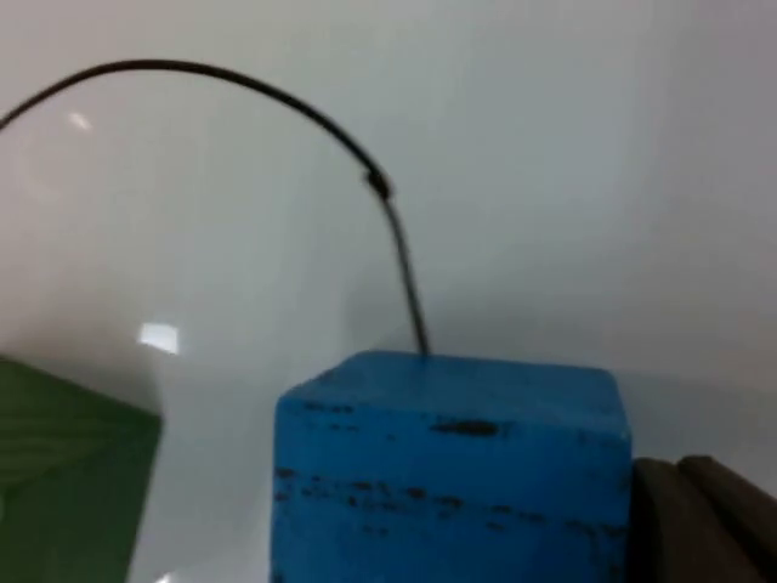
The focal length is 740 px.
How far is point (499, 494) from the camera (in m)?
0.109
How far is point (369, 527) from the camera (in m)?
0.114
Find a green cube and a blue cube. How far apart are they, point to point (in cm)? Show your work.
Green cube: at (77, 448), depth ≈ 15.2 cm
Blue cube: at (432, 468), depth ≈ 11.2 cm
Offset in the image plane ≈ 7.0 cm
Depth offset = 15.2 − 11.2 = 4.0 cm
Straight-line distance = √(offset in the image plane² + depth offset²) = √(7.0² + 4.0²) = 8.1 cm
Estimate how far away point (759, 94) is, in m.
0.145
